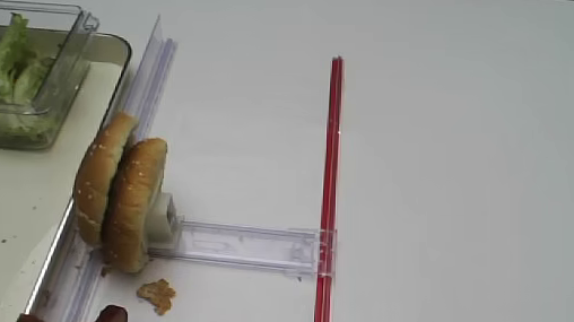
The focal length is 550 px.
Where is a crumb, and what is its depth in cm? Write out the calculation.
Location: (158, 295)
Edges: (150, 303), (169, 282)
Apparent span = sqrt((169 - 150)**2 + (303 - 282)**2) = 28 px
Physical span ~ 1.9 cm
Distance = focal length * physical span / apparent span = 550 * 1.9 / 28 = 37.3 cm
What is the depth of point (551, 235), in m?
0.417
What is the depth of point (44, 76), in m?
0.453
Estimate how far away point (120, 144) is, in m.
0.329
